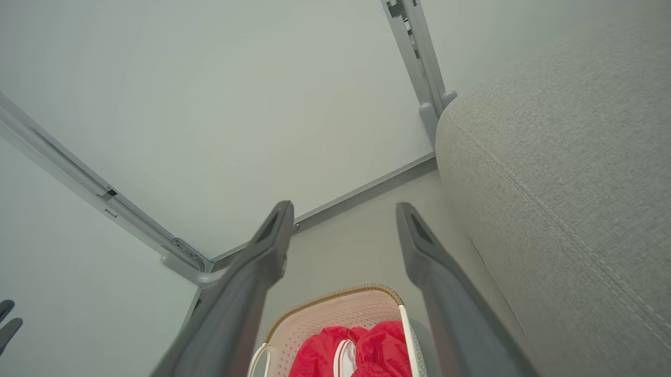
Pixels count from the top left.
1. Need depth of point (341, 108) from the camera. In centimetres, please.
70.8cm
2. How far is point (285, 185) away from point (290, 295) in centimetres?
33.9cm
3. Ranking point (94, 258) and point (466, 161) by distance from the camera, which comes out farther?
point (94, 258)
